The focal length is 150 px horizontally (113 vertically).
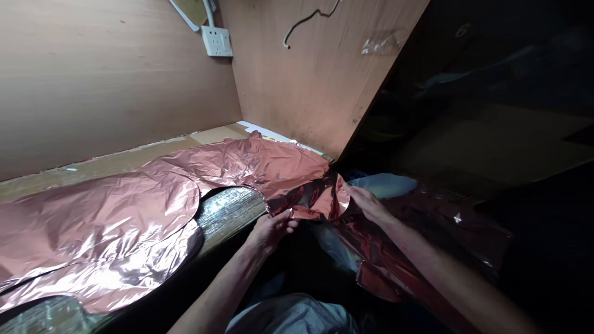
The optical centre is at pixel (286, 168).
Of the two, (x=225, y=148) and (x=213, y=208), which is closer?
(x=213, y=208)

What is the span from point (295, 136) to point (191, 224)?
20.43 inches

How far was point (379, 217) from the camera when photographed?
31.5 centimetres

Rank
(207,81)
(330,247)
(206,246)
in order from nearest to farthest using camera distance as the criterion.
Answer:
(206,246)
(330,247)
(207,81)

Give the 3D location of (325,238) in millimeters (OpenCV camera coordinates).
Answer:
(96, 231, 363)

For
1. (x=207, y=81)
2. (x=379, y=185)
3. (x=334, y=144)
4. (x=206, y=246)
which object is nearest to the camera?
(x=206, y=246)

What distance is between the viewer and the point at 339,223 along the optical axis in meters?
0.395

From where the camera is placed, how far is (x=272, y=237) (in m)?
0.286

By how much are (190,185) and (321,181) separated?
365mm

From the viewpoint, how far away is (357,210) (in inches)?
16.39

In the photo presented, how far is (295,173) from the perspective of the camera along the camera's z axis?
1.508 feet

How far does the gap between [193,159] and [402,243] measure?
2.055 feet

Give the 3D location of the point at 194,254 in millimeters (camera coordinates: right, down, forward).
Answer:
(-177, 219, 281)

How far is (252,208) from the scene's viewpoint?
0.376 m

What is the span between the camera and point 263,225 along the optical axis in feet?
0.943

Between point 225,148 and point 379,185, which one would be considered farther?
point 225,148

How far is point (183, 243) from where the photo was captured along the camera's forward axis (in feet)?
0.948

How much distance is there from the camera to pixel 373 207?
32.4 cm

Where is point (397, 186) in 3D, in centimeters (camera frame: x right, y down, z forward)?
(35.0, 7.6, 46.3)

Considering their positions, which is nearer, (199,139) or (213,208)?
(213,208)

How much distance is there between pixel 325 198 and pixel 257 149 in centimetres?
34.5

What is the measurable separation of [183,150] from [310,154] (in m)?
0.467

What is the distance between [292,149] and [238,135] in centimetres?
25.5
